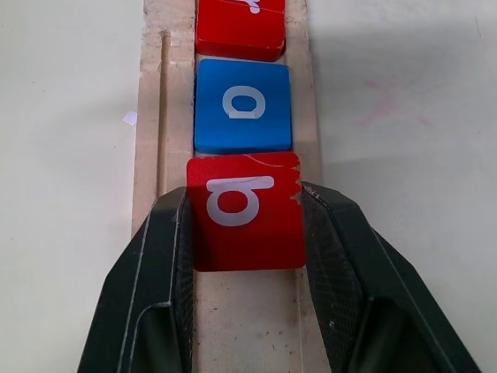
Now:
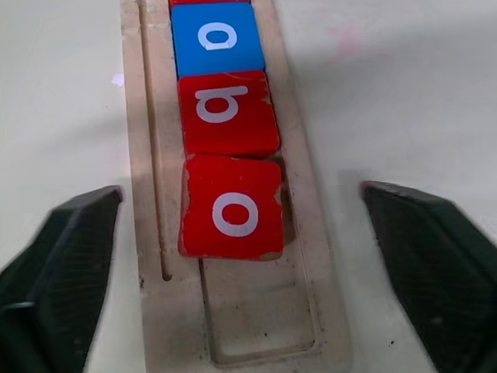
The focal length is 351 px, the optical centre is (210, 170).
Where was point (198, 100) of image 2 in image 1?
moved
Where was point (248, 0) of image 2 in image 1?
[282, 49]
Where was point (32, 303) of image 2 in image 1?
on the gripper
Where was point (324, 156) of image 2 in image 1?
hidden
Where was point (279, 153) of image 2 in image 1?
moved
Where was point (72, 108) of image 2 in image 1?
[77, 144]
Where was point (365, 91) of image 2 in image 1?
[397, 164]
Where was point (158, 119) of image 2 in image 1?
[168, 174]
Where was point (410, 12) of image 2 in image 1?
[461, 75]
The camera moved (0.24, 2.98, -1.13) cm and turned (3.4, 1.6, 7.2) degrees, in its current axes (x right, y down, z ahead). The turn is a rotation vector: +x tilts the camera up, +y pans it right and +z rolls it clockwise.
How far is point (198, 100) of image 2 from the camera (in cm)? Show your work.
Match in image 1: it moved, so can't triangulate
Depth by eye ≈ 12.3 cm
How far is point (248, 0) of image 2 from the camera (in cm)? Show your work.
Match in image 1: (282, 49)
Lens distortion: small
Corrected for the turn = (282, 49) rotated by (-3.4, -1.6, -7.2) degrees = (257, 65)
Parallax in y = 65 − 0 = 65 px
Pixels from centre = 65 − 170 = -105 px
Depth = (focal length × move down − pixels from centre × move ahead) / parallax = (351 × 2.98 − (-105) × (-1.13)) / 65 = (1045.98 − 118.65) / 65 = 927.33 / 65 = 14.3 cm
